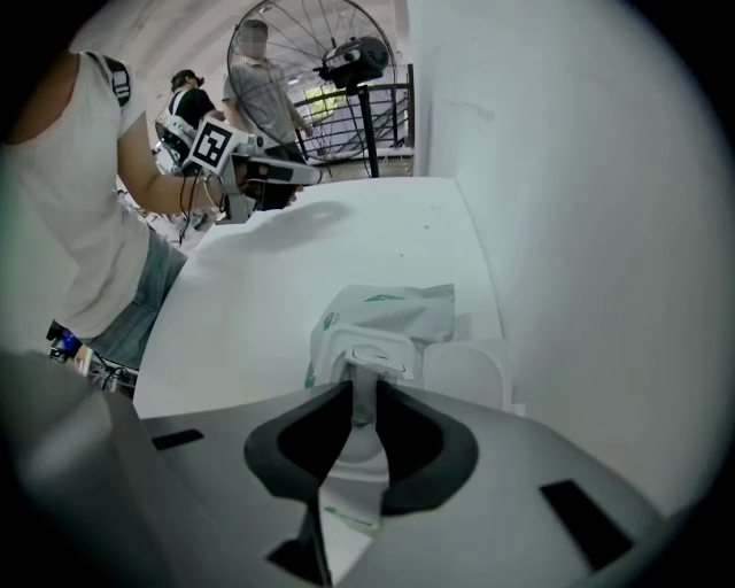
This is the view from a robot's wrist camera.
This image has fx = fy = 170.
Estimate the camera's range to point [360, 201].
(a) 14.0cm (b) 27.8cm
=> (b) 27.8cm
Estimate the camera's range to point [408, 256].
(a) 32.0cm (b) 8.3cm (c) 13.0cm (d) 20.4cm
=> (d) 20.4cm
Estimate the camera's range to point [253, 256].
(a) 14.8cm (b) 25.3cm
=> (b) 25.3cm
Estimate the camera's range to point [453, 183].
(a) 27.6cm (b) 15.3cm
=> (a) 27.6cm
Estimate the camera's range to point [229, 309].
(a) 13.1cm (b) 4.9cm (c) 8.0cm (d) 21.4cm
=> (d) 21.4cm
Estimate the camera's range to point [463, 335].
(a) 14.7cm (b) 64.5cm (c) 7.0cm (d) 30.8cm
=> (a) 14.7cm
